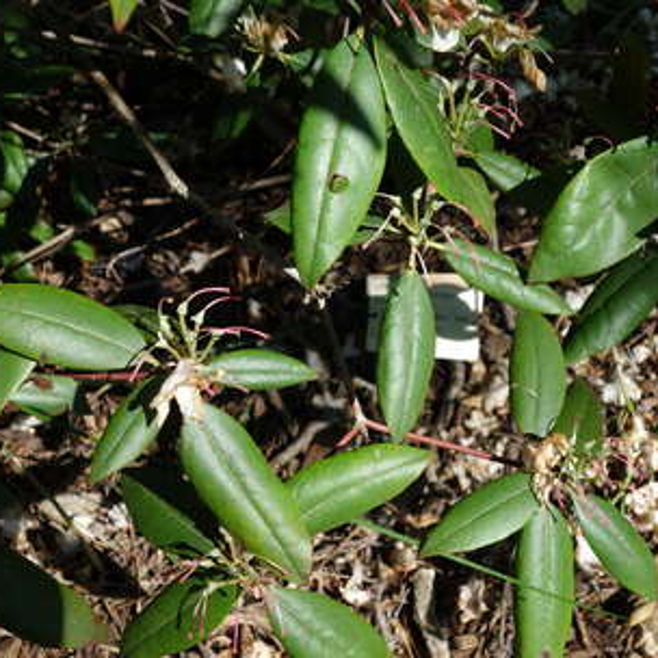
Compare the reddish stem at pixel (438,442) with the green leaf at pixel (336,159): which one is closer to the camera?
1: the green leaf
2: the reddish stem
1
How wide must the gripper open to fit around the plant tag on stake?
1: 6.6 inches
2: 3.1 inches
2
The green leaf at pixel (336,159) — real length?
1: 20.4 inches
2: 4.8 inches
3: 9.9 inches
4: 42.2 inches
2
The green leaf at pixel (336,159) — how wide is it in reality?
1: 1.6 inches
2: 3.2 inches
1
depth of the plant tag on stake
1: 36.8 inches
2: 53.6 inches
1
